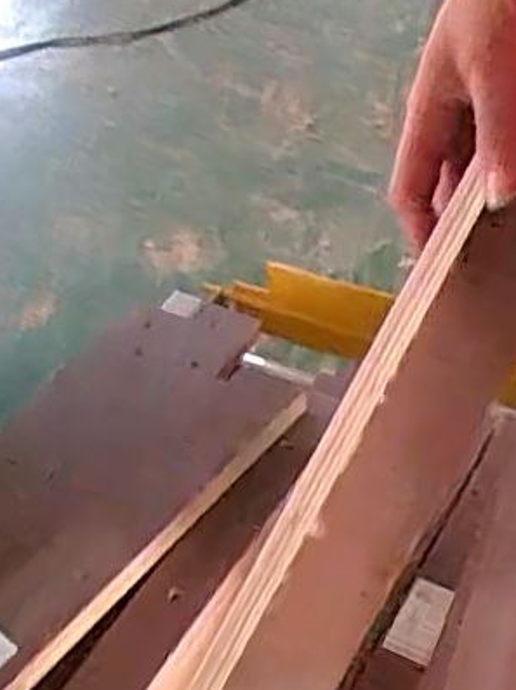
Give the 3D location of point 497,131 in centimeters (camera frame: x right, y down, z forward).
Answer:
(9.7, -8.7, 40.0)

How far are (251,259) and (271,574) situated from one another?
1217mm

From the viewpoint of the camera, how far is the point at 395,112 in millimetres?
1965

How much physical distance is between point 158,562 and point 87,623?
0.062m

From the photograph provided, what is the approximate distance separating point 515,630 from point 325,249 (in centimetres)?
109.8

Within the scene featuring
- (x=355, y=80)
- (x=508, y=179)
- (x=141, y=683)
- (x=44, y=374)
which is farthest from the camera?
(x=355, y=80)

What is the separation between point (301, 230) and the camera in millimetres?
1659

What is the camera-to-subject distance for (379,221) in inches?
65.04

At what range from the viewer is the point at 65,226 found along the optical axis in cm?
186.6

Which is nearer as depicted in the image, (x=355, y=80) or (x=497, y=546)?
(x=497, y=546)

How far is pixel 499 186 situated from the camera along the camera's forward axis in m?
0.400

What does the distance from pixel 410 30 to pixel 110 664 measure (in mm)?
1699

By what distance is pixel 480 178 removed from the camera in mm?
415

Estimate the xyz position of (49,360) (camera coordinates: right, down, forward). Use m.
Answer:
(-0.373, 0.029, 1.798)

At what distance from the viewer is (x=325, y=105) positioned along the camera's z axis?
1968 millimetres

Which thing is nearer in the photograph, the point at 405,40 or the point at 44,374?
the point at 44,374

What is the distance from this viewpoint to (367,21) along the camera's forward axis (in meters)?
2.050

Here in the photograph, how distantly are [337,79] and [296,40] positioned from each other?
0.165 meters

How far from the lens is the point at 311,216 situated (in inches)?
65.89

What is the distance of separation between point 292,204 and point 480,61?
1.320 metres

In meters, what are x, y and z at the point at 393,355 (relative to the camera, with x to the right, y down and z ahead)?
(0.058, 0.005, 0.425)

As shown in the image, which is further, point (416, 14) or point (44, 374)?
point (416, 14)

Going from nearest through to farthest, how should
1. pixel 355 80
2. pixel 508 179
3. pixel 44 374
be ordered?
pixel 508 179
pixel 44 374
pixel 355 80
